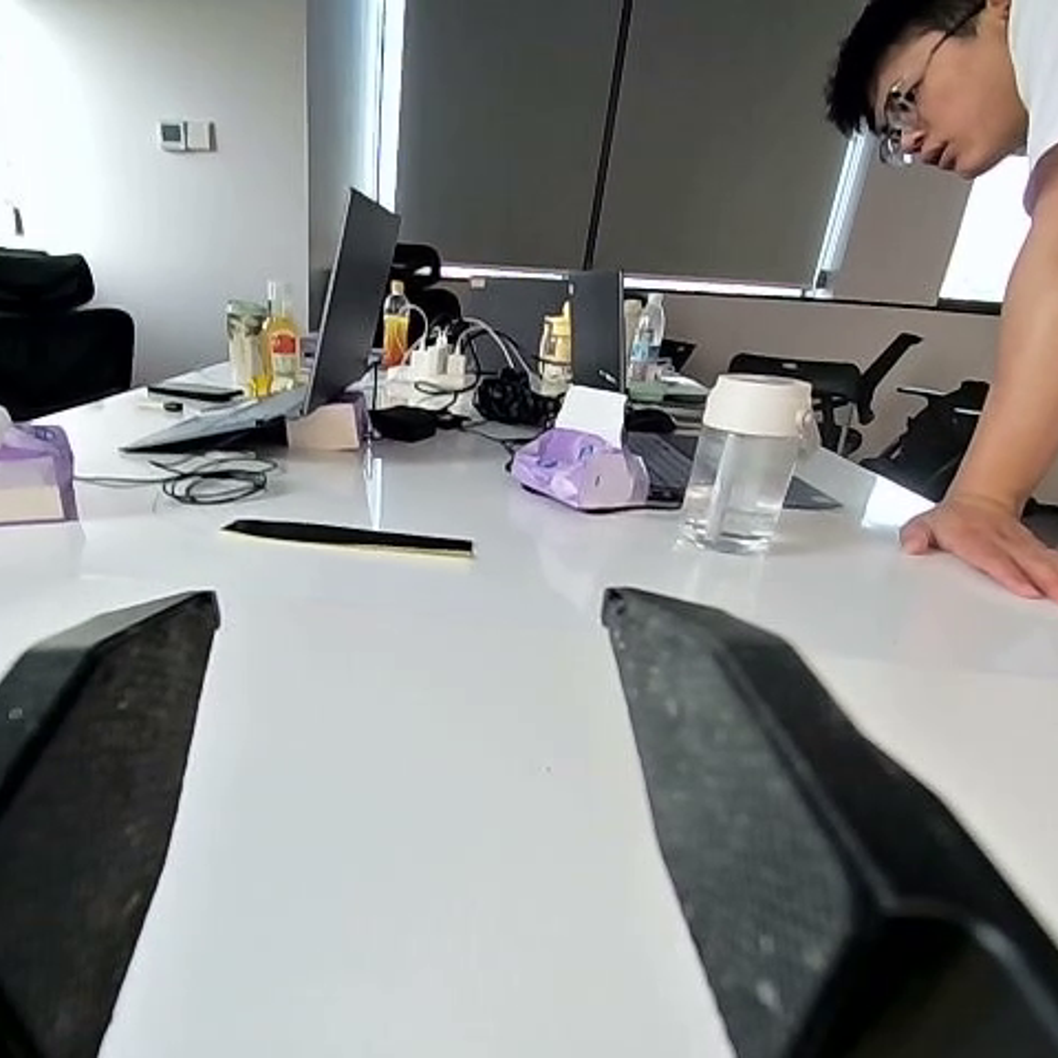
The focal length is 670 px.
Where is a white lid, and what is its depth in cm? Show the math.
Location: (759, 406)
Endpoints: (756, 435), (758, 376)
Apparent size = √((758 - 756)² + (435 - 376)²) = 59 px
Real size ≈ 4.9 cm
Distance = focal length × real size / apparent size = 670 × 4.9 / 59 = 55.6 cm
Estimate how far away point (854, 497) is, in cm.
81.5
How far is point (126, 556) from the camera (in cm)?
52.4
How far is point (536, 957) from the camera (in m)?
0.230
